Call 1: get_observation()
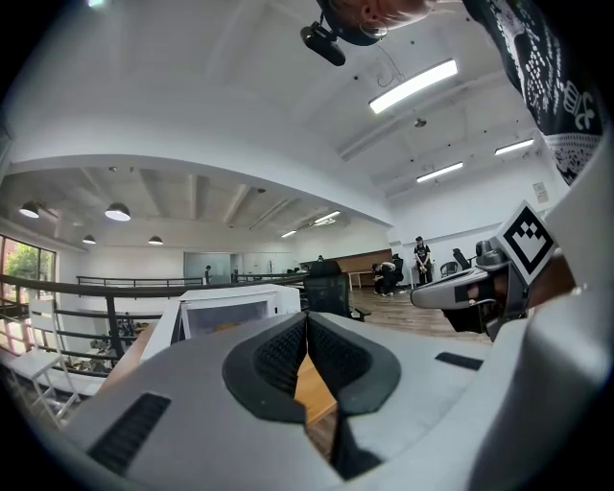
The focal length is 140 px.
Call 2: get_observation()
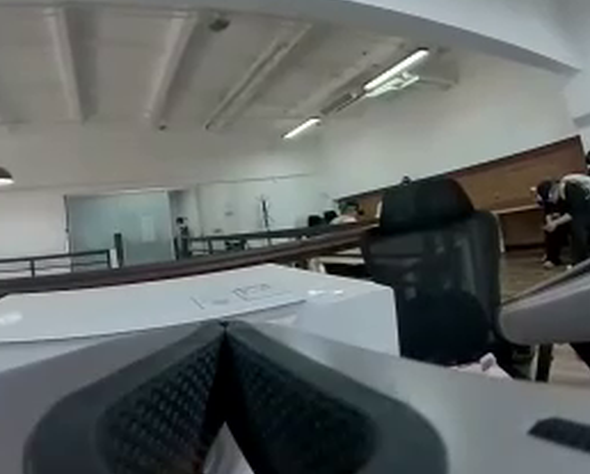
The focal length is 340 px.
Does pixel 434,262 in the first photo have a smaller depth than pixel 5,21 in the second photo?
No
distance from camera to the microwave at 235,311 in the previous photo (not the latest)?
Roughly 1.7ft
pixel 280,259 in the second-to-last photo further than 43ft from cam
No
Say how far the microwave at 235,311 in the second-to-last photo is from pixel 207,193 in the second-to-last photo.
Roughly 14.0ft
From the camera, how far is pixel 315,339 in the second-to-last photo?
Roughly 0.3ft
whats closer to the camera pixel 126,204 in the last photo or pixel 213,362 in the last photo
Pixel 213,362 in the last photo
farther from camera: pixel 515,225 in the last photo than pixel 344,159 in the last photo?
No
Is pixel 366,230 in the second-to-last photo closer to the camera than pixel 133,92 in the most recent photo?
No
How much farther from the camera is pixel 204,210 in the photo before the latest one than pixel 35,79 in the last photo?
3.5ft
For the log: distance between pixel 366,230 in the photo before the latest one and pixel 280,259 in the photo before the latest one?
Roughly 11.0ft
